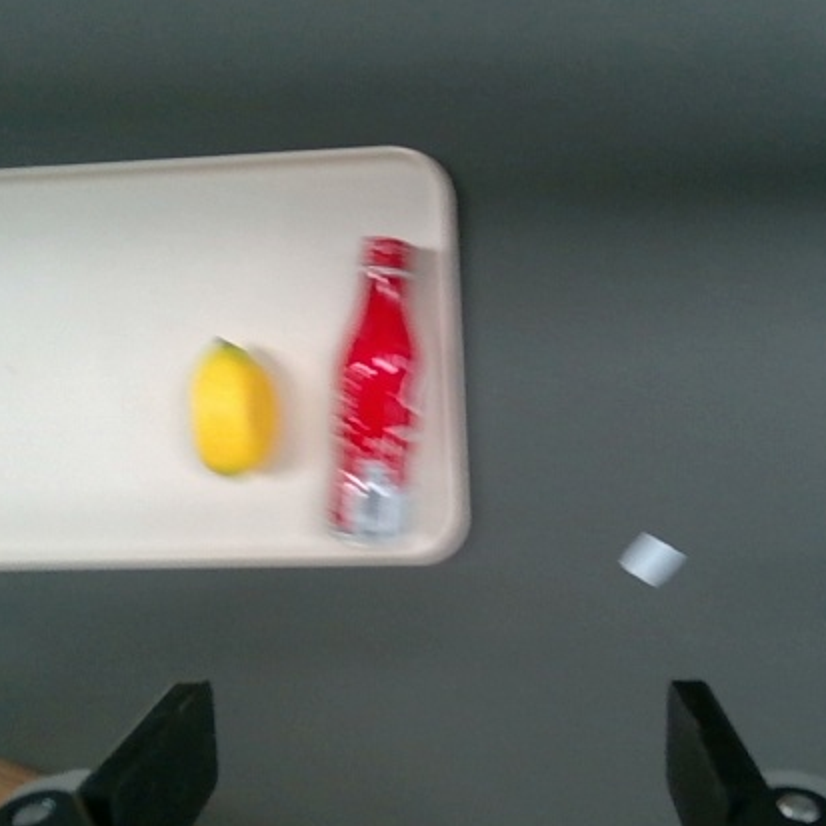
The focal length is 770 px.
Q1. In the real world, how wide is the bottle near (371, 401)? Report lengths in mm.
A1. Approximately 48 millimeters.

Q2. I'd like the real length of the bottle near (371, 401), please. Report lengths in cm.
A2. Approximately 20 centimeters.

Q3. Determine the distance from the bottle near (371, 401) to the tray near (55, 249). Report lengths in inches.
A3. Close to 10 inches.

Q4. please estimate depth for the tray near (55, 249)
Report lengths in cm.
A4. That's 51 centimeters.

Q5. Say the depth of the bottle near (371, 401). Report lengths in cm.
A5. Roughly 48 centimeters from the viewpoint.

